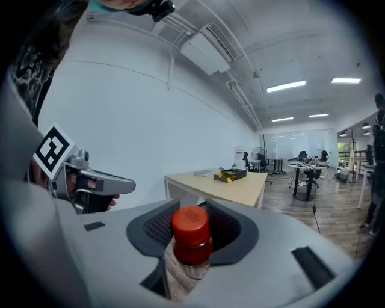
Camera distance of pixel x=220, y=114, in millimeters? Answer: Roughly 2371 mm from the viewpoint.
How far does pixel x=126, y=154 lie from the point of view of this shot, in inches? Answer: It's 35.7 in away.
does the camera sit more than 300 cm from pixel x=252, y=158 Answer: Yes
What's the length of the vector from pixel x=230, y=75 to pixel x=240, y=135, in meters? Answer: roughly 2.277 m
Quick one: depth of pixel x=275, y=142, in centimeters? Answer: Somewhere near 423.1 cm.
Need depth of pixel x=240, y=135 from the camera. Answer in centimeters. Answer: Around 338.6 cm.
